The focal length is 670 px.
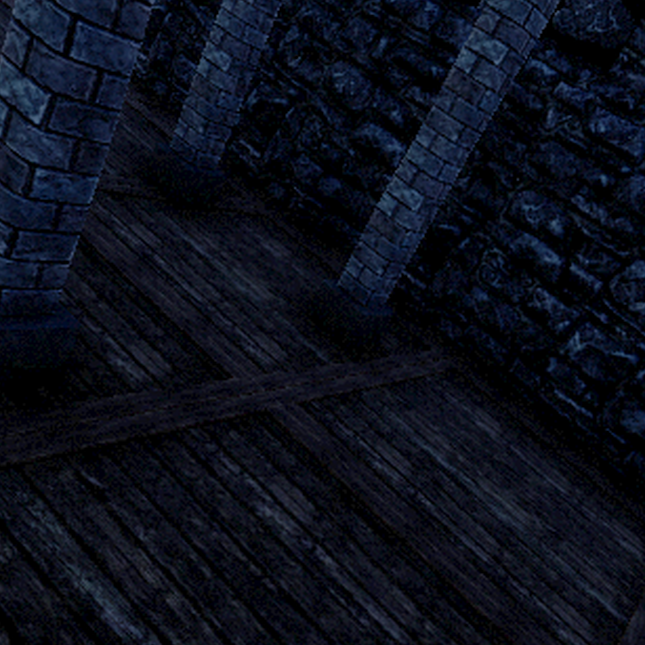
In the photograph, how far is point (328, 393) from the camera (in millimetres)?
5099

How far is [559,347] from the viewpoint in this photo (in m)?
6.92

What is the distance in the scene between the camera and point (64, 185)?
328 cm

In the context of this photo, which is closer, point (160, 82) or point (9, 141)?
point (9, 141)

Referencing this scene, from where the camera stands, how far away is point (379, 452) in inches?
187

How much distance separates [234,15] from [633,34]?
3907mm

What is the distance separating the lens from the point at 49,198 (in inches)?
128

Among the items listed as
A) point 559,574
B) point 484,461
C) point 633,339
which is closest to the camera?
point 559,574

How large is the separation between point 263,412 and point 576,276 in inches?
158

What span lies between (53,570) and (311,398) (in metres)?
2.46

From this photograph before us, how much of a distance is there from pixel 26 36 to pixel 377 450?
3099 millimetres

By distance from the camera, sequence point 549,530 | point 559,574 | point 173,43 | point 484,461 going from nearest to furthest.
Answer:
point 559,574, point 549,530, point 484,461, point 173,43

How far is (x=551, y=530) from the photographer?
492 centimetres

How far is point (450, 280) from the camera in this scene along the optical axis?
25.1 feet

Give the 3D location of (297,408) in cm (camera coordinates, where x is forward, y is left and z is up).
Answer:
(469, 16, -63)

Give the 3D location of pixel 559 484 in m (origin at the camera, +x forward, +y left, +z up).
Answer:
(5.73, -2.15, -1.47)

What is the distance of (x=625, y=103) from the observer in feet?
22.8

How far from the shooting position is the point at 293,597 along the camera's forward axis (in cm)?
314

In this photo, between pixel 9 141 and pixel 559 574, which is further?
pixel 559 574

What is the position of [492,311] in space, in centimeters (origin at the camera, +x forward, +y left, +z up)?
(735, -190, 7)

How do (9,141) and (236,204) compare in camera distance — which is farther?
(236,204)

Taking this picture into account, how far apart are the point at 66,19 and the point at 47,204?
763mm

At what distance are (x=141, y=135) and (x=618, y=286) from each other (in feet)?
19.0
